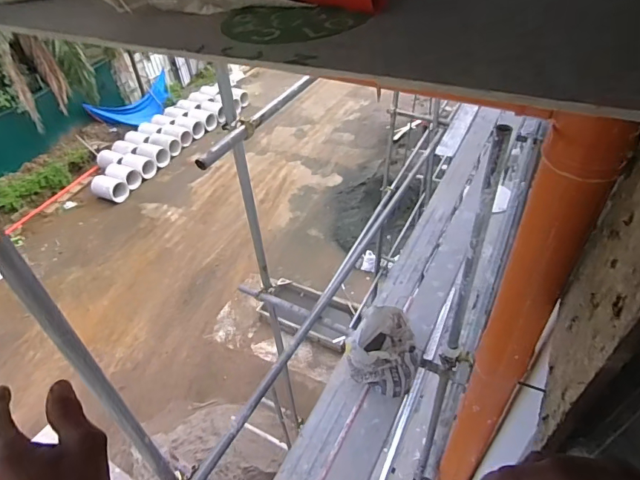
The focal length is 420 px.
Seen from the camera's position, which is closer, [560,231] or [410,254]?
[560,231]

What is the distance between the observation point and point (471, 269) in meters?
1.561

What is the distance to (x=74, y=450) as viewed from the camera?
330 millimetres

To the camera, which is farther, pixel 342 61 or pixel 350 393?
pixel 350 393

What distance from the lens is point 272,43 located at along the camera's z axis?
0.387 metres

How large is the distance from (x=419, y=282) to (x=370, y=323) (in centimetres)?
64.1

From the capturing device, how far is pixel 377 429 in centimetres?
162.7

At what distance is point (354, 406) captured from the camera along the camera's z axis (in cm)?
169.9

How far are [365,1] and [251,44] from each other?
0.371ft

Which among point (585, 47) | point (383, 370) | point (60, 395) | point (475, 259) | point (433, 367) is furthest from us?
point (433, 367)

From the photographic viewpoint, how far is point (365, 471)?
60.16 inches

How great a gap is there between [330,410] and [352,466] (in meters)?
0.225

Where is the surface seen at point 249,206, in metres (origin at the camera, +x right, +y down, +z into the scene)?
(-0.320, -0.152, 1.969)

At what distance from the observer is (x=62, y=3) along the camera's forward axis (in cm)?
58.1

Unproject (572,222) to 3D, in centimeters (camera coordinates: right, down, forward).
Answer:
(41.8, -2.8, 68.2)

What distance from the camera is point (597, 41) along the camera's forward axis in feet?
1.082

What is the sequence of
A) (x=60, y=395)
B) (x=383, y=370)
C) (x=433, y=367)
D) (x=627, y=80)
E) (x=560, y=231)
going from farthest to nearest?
(x=433, y=367) → (x=383, y=370) → (x=560, y=231) → (x=60, y=395) → (x=627, y=80)

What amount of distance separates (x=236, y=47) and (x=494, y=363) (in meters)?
0.853

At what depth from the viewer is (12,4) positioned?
0.574 meters

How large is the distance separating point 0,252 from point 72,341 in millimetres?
298

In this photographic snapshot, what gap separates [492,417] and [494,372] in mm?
224

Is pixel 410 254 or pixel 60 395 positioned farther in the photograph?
pixel 410 254

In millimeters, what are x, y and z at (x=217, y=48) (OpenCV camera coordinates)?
(-92, -173, 391)
